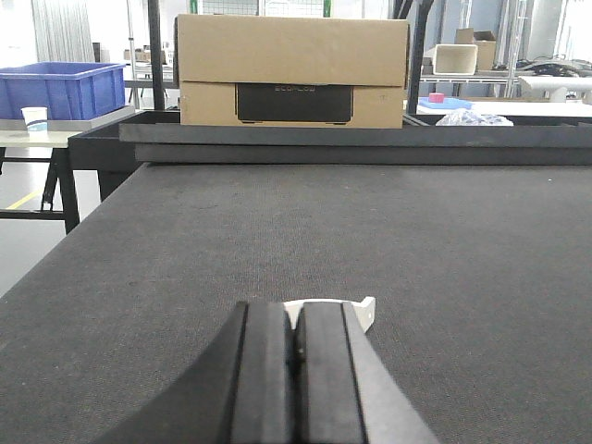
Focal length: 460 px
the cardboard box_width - 8.1 inches
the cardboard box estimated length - 18.0 inches
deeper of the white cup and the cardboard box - The white cup
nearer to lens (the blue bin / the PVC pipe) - The PVC pipe
